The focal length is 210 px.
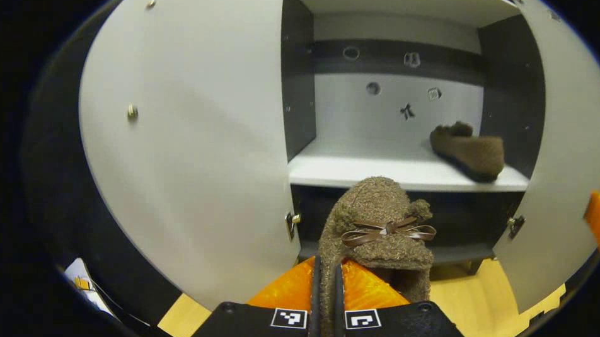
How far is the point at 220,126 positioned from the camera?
0.22 m

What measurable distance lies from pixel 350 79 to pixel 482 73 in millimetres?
430

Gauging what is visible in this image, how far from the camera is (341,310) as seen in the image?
7.0cm

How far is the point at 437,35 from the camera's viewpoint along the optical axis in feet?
1.18

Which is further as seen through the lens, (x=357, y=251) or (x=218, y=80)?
(x=218, y=80)

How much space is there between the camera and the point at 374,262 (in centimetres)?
11.1

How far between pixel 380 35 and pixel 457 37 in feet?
0.82

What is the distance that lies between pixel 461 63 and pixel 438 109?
0.639ft

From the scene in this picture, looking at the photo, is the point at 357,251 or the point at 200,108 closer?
the point at 357,251

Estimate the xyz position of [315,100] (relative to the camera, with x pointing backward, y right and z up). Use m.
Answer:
(-0.575, 0.041, 0.232)

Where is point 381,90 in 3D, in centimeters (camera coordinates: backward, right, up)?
(-50.4, 22.6, 25.8)

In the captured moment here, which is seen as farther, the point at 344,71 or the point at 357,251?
the point at 344,71

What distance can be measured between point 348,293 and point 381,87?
0.57 metres

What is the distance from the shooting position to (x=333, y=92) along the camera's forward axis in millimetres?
551

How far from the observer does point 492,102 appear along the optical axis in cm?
32.8

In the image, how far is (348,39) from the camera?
459 millimetres

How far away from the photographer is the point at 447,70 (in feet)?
1.32

